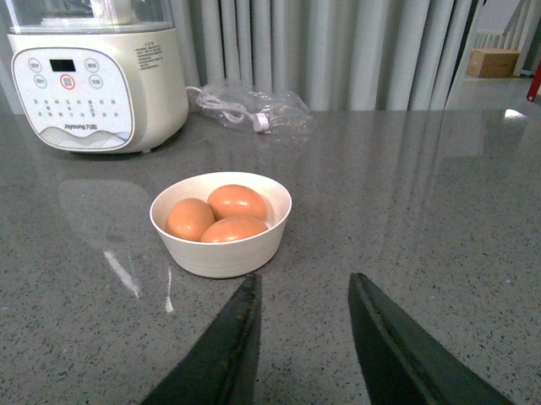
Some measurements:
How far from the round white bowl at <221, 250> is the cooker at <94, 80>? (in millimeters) About 317 millimeters, straight-line.
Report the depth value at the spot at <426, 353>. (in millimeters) Approximately 67 millimeters.
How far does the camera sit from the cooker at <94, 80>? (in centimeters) It's roughly 41.5 centimeters from the lens.
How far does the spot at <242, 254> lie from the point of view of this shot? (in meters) Estimated at 0.248 meters.
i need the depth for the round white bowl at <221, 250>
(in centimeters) 23.9 centimeters, roughly.
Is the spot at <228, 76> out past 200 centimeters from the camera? no
